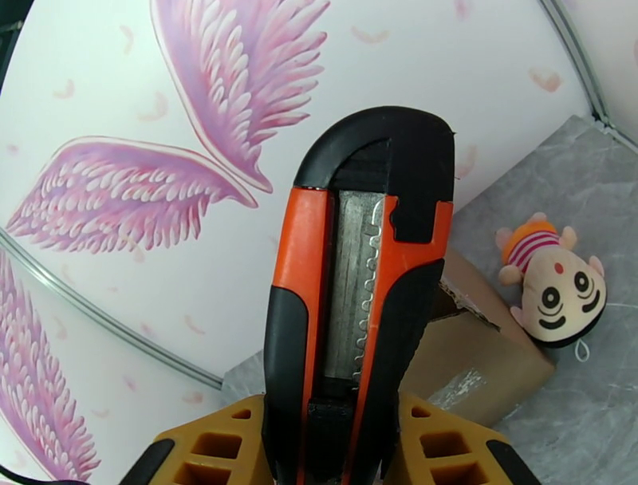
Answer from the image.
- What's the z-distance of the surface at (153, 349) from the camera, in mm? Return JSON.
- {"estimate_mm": 833}
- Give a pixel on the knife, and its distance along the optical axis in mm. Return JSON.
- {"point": [358, 263], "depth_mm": 72}
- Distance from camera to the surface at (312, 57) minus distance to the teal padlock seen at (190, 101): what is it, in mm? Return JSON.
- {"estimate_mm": null}
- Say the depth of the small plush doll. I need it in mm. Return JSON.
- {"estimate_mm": 265}
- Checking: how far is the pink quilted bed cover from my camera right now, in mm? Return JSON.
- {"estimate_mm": null}
